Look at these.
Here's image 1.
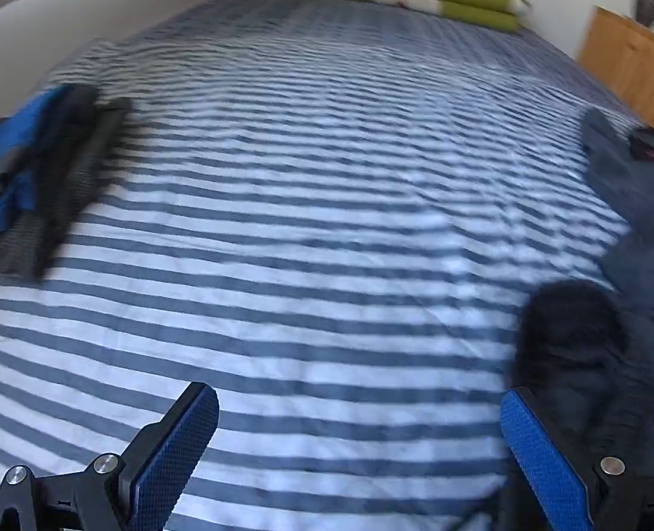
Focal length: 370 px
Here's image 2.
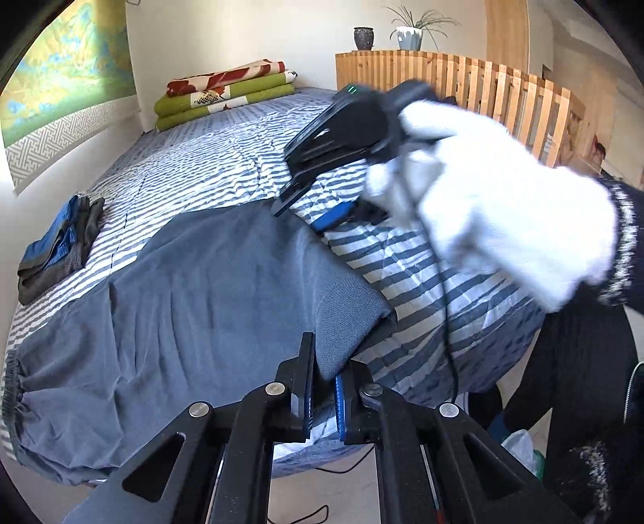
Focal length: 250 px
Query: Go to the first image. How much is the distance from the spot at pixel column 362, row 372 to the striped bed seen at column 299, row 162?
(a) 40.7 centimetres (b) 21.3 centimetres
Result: (b) 21.3 centimetres
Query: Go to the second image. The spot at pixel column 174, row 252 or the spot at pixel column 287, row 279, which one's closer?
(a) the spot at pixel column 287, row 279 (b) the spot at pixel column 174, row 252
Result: (a) the spot at pixel column 287, row 279
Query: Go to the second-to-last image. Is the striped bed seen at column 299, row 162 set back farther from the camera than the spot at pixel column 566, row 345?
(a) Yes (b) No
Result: (a) Yes
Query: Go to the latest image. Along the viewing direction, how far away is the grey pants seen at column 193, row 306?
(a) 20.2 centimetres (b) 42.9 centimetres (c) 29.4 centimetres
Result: (a) 20.2 centimetres
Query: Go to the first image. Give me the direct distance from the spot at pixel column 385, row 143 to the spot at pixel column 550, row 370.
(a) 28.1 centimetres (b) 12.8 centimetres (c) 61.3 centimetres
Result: (a) 28.1 centimetres
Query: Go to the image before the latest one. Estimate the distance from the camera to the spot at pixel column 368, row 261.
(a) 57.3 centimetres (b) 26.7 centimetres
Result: (b) 26.7 centimetres
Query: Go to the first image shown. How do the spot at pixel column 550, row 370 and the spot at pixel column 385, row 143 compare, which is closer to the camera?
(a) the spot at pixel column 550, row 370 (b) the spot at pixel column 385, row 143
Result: (a) the spot at pixel column 550, row 370
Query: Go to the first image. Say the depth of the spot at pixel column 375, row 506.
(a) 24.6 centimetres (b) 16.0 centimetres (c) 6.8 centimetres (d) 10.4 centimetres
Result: (b) 16.0 centimetres
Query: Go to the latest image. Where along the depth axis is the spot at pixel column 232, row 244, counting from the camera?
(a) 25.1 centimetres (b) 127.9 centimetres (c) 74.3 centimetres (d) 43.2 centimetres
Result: (a) 25.1 centimetres
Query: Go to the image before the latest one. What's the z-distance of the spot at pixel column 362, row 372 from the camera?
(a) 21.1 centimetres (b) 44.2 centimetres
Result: (a) 21.1 centimetres
